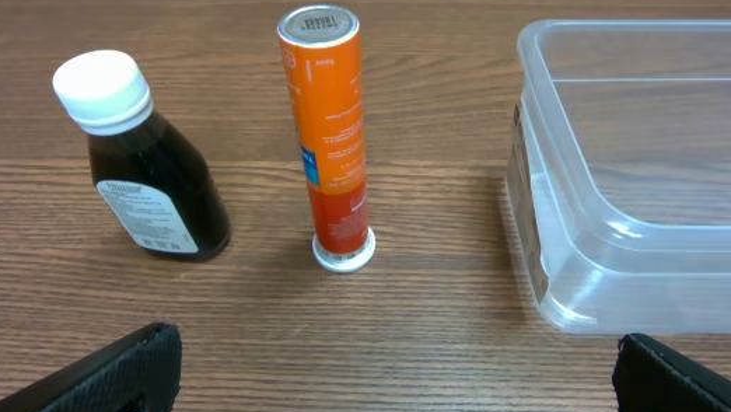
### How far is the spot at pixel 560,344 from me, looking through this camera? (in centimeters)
21.7 centimeters

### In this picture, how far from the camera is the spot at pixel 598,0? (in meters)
0.426 meters

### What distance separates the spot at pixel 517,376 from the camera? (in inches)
8.2 inches

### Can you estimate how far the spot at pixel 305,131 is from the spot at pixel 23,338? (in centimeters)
17.8 centimeters

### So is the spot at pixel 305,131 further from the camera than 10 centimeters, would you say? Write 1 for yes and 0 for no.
1

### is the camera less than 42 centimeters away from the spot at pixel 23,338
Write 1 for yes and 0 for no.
1

